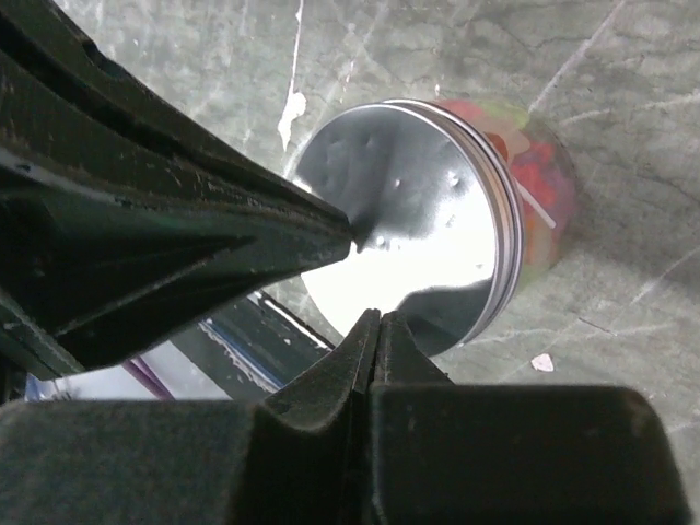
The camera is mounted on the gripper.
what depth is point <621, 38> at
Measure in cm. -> Around 14.3 centimetres.
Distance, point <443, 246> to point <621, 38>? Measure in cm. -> I'd say 9.2 centimetres.
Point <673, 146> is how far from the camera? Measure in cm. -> That's 14.3 centimetres.
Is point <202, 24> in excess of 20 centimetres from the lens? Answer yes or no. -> yes
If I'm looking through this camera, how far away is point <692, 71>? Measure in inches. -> Somewhere near 5.3 inches.
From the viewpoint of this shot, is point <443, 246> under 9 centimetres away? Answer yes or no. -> no
